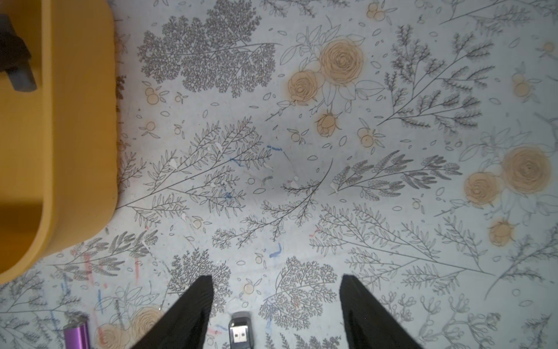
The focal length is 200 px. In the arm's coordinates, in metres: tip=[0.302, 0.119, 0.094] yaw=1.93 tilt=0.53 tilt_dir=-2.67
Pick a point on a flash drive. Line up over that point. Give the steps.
Flash drive: pixel (241, 337)
Spot straight below the gripper: (283, 241)
Gap right in the image ≈ -0.035 m
Gap up in the image ≈ -0.077 m
Image right, in the arm's axes = (cos(yaw), sin(yaw)) = (cos(1.93), sin(1.93)) = (-0.352, 0.936)
Image up, in the arm's axes = (-sin(yaw), cos(yaw)) = (-0.936, -0.352)
Move = gap right · image right + gap up · image up = -0.035 · (-0.352, 0.936) + (-0.077) · (-0.936, -0.352) = (0.084, -0.006) m
Target = tip + move = (0.302, 0.119) + (0.084, -0.006) = (0.386, 0.113) m
Distance to move = √(0.084² + (-0.006)²) = 0.084 m
Lined up before moving (within 0.02 m)? 0.084 ≥ 0.02, so no
